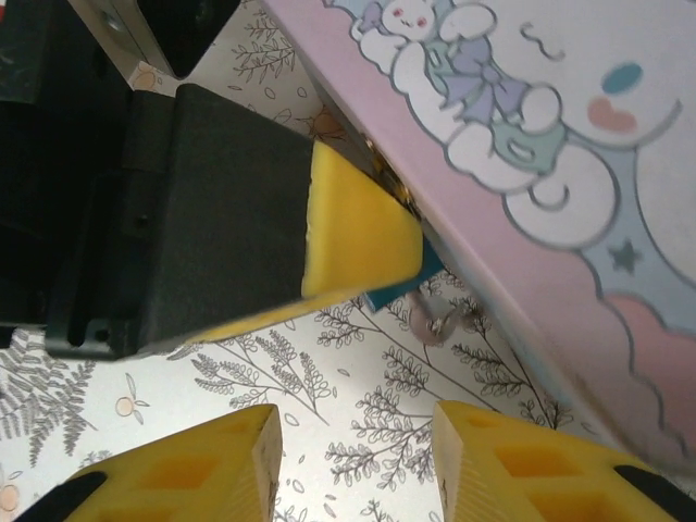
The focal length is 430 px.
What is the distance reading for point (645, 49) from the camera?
3.26 inches

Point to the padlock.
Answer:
(394, 291)

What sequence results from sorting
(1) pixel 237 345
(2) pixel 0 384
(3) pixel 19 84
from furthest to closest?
(2) pixel 0 384 → (1) pixel 237 345 → (3) pixel 19 84

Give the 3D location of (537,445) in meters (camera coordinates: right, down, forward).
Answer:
(0.031, 0.031, 0.071)

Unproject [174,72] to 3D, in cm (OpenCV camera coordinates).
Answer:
(-5.7, -6.0, 13.5)

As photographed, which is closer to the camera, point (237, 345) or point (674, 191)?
point (674, 191)

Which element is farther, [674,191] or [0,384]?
[0,384]

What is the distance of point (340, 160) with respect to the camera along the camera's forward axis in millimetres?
97

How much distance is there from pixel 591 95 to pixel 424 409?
4.39 inches

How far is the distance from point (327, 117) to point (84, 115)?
0.372 ft

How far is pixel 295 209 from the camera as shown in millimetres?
92

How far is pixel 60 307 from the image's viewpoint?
8.7 cm

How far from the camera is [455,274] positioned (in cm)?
15.6

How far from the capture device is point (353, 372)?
0.160 m

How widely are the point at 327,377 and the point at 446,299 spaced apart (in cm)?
5.4

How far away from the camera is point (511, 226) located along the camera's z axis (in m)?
0.084

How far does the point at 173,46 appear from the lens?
0.416ft

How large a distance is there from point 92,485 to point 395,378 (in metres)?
0.110
